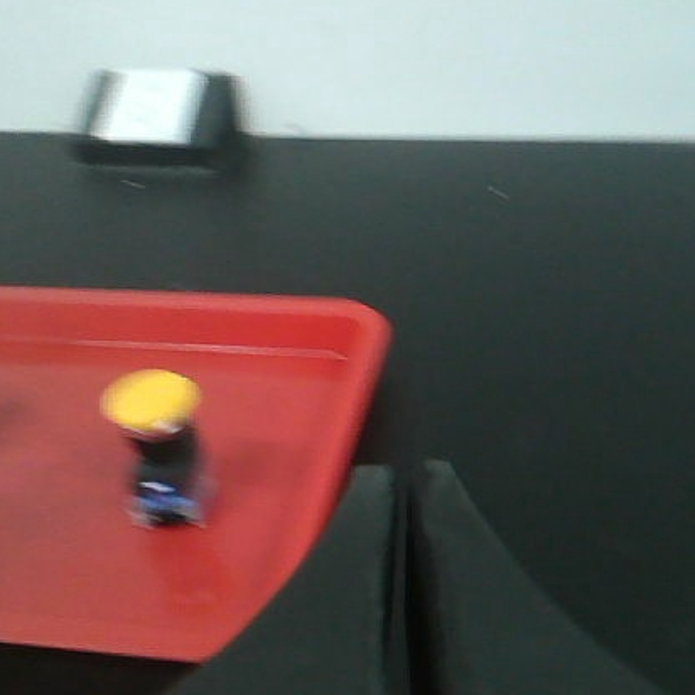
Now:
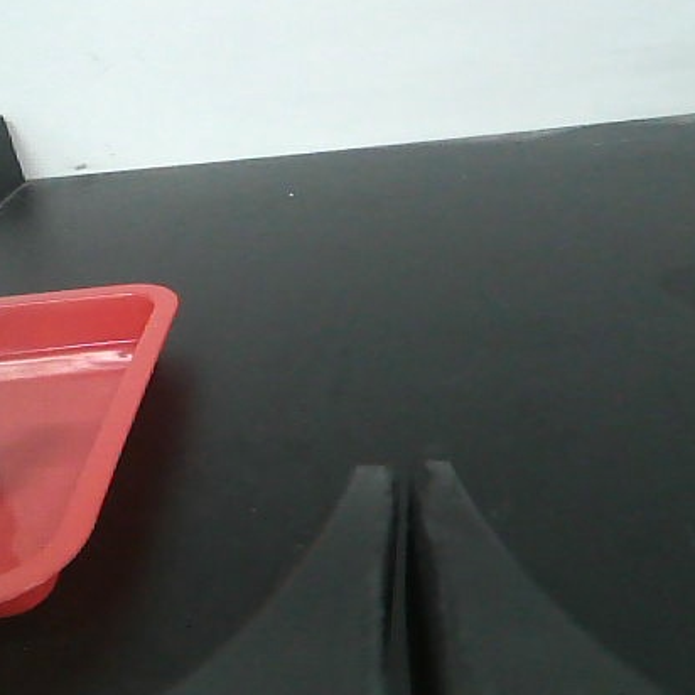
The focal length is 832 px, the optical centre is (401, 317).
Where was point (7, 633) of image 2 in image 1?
hidden
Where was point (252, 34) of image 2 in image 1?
[483, 16]
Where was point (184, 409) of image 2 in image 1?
[385, 448]
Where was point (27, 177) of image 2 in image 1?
[245, 132]
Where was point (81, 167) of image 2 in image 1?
[295, 127]
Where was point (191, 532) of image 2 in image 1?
hidden
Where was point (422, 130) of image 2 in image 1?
[645, 130]
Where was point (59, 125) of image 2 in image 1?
[284, 88]
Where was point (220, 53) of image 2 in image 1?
[448, 32]
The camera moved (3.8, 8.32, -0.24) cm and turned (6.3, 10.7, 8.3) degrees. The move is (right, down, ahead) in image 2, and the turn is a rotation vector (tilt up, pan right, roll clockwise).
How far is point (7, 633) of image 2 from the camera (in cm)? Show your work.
Same point in image 1: hidden, so can't triangulate
Depth: about 32.9 cm
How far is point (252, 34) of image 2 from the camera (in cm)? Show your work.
Same point in image 1: (483, 16)
Lens distortion: small
Without the rotation = (483, 16) rotated by (-6.3, -10.7, -8.3) degrees = (291, 118)
Disparity in y = 118 - 34 = 84 px
Pixels from centre = 118 - 317 = -199 px
Depth = (focal length * move down - pixels from centre * move ahead) / disparity = (832 * 8.32 - (-199) * (-0.24)) / 84 = (6922.24 - 47.76) / 84 = 6874.48 / 84 = 81.8 cm
